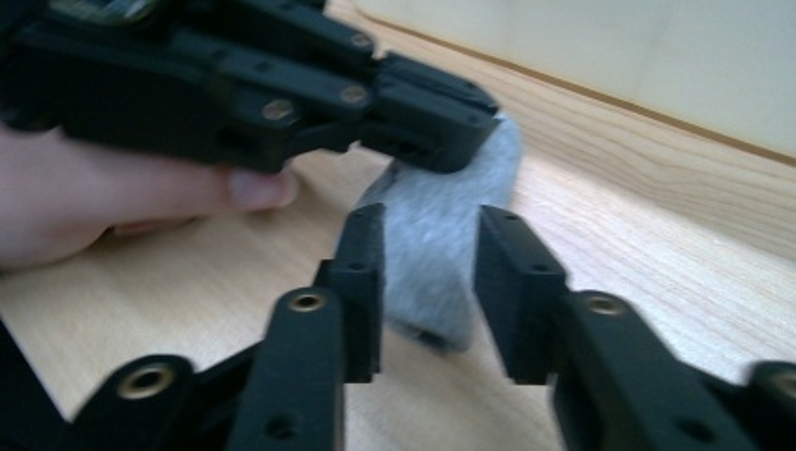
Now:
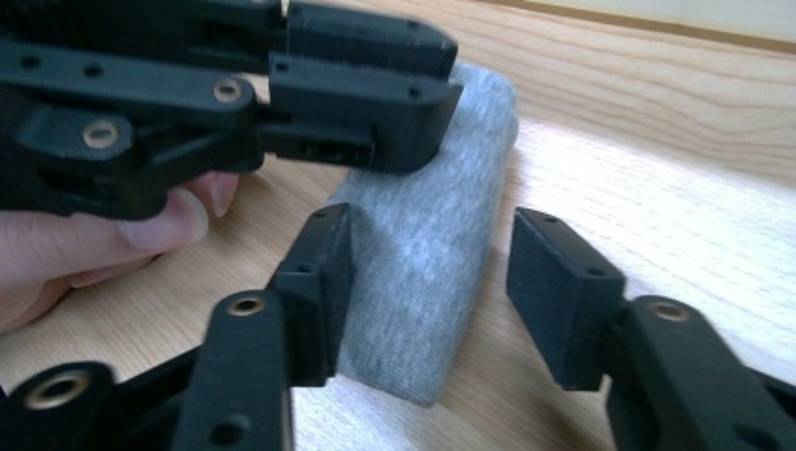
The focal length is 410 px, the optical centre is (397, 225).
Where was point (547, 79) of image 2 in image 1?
[534, 126]
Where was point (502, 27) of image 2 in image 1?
[503, 83]
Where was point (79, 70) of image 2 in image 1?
moved
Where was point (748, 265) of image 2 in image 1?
[666, 271]
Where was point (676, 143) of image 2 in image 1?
[624, 184]
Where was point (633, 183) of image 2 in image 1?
[592, 207]
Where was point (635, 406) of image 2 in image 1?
on the gripper
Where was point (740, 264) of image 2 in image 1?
[661, 270]
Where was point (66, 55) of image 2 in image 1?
moved
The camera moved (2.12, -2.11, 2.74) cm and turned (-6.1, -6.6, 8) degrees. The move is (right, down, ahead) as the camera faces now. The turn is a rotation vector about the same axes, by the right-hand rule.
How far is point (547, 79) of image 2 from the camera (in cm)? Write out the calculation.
Match in image 1: (534, 126)
Lens distortion: small
Without the rotation = (534, 126) rotated by (6.1, 6.6, -8) degrees = (575, 49)
Parallax in y = 49 − 79 = -30 px
Pixels from centre = 49 − 225 = -176 px
Depth = (focal length × move down − pixels from centre × move ahead) / parallax = (410 × (-2.11) − (-176) × 2.74) / (-30) = (-865.1 − (-482.24)) / (-30) = -382.86 / (-30) = 12.8 cm
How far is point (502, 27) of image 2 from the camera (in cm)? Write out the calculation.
Match in image 1: (503, 83)
Lens distortion: small
Without the rotation = (503, 83) rotated by (6.1, 6.6, -8) degrees = (535, 8)
Parallax in x = 535 − 502 = 33 px
Pixels from centre = 535 − 397 = 138 px
Depth = (focal length × move right − pixels from centre × move ahead) / parallax = (410 × 2.12 − 138 × 2.74) / 33 = (869.2 − 378.12) / 33 = 491.08 / 33 = 14.9 cm
